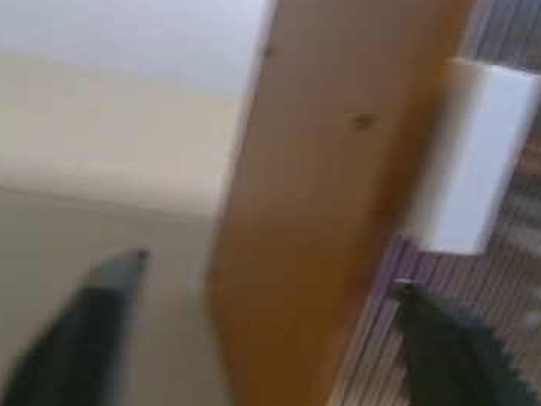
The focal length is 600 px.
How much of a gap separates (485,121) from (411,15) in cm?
3.1

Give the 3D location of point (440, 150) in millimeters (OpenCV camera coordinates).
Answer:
(39, -12, 140)

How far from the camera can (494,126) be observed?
137 millimetres

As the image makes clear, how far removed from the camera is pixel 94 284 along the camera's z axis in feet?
0.297

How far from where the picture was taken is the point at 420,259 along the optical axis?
0.161 meters

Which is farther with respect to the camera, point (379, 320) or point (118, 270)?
point (379, 320)

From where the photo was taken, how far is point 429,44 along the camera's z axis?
0.446 feet

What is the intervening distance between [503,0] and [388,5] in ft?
0.091

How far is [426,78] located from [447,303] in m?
0.055

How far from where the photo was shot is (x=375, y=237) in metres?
0.151

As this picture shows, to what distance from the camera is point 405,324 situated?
0.400 feet

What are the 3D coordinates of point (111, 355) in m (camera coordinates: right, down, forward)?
(-0.021, 0.020, 0.077)

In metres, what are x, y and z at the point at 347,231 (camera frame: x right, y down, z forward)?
(0.020, 0.008, 0.159)

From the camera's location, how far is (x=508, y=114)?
0.138 m

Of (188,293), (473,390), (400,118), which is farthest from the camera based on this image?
(188,293)

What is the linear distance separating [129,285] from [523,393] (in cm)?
5.9

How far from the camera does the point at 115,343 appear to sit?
0.079 metres

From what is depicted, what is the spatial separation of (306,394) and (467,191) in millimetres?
72

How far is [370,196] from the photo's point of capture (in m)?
0.149

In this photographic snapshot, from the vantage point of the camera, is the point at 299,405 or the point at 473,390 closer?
the point at 473,390

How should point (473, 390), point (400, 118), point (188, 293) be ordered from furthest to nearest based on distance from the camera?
1. point (188, 293)
2. point (400, 118)
3. point (473, 390)
